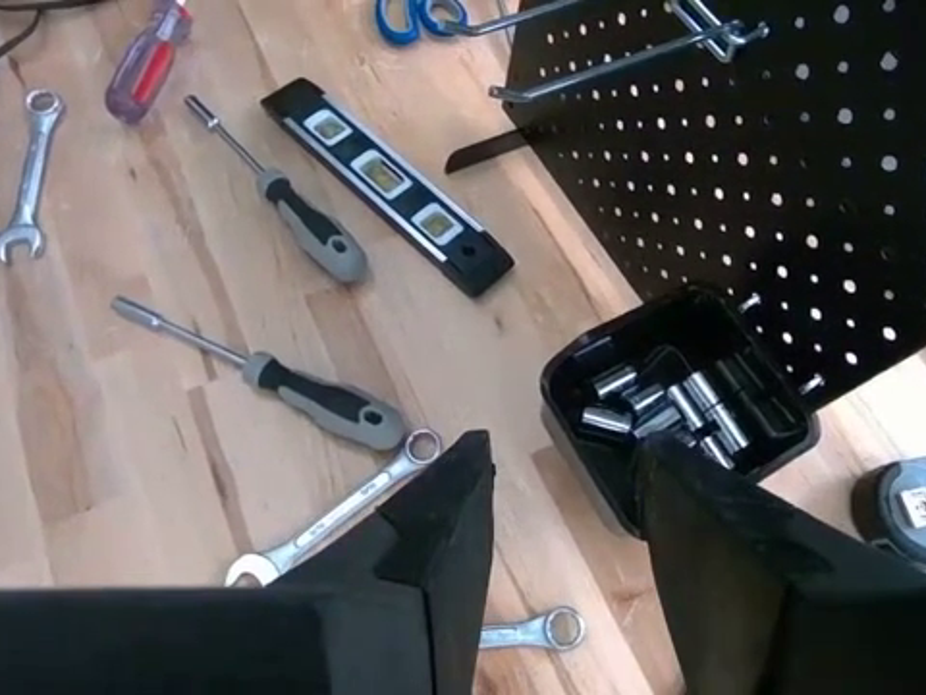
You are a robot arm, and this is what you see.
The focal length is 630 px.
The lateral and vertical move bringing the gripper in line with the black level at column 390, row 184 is 9.8 cm to the left and 1.0 cm up.
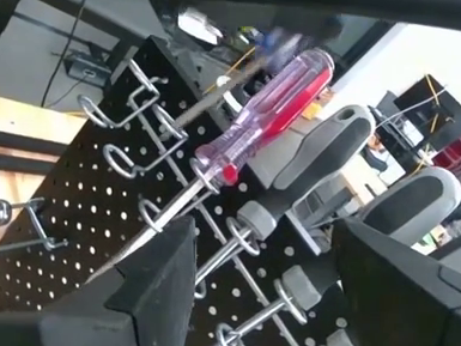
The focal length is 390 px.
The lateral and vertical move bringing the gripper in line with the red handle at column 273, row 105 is 1.3 cm to the right and 0.6 cm up.
